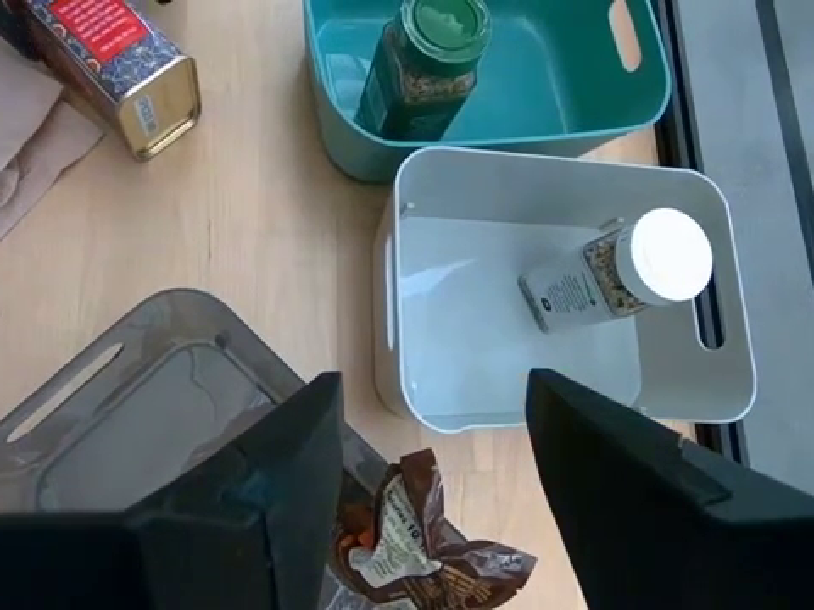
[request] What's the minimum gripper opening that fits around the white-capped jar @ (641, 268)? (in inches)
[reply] 1.6
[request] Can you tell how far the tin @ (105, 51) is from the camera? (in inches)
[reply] 10.1
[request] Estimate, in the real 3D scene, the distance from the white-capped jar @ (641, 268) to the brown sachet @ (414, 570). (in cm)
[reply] 16.9
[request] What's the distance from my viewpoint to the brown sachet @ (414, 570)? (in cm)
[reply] 23.0
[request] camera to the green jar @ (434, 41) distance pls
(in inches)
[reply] 9.9
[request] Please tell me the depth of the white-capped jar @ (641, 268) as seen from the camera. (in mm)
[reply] 254
